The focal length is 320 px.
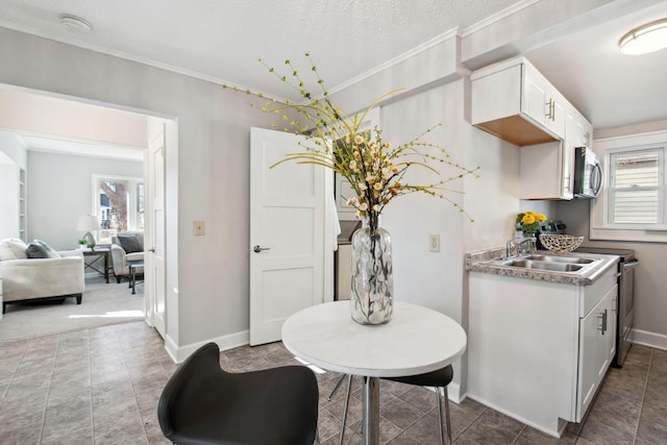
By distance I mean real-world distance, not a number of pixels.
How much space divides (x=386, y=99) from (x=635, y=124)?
2800 mm

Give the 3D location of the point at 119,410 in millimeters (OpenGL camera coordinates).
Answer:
(-1314, -1151, -1953)

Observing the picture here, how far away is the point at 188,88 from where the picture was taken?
2596 millimetres

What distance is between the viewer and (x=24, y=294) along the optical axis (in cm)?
399

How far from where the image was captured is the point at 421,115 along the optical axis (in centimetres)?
225

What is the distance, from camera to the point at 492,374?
1.99 meters

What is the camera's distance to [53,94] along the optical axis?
2076 millimetres

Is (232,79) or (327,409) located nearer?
(327,409)

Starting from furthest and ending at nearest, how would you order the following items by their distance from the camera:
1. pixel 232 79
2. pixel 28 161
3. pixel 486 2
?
pixel 28 161 > pixel 232 79 > pixel 486 2

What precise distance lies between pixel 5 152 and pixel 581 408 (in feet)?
22.2

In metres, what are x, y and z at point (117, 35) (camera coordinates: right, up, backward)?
(-1.41, 1.22, -2.08)

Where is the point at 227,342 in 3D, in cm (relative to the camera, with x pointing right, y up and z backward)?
(-95, -107, -285)

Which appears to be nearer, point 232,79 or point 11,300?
point 232,79

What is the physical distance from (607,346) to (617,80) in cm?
197

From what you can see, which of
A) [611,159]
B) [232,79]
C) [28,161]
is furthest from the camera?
[28,161]

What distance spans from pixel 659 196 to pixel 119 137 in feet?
18.1

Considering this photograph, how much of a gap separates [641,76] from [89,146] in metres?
7.40

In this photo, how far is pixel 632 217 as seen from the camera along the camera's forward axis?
10.8 feet

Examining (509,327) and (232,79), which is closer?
(509,327)

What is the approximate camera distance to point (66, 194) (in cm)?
616

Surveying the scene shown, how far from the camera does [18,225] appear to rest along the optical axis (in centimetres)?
503

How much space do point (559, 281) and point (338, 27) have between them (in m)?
1.94

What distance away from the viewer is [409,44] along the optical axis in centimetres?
213
